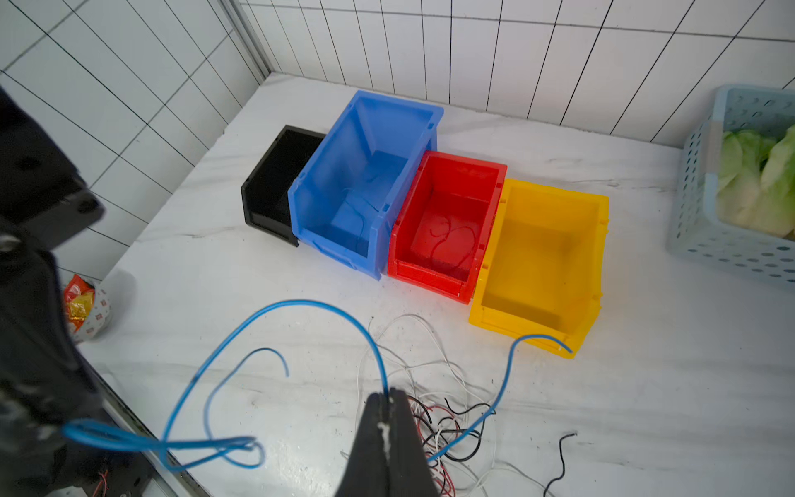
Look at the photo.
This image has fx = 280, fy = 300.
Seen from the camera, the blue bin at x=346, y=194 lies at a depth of 50.7 cm.
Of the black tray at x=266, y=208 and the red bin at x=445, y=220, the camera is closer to the red bin.
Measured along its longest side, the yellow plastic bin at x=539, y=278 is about 17.2 cm.
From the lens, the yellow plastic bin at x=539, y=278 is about 38.7 cm away.
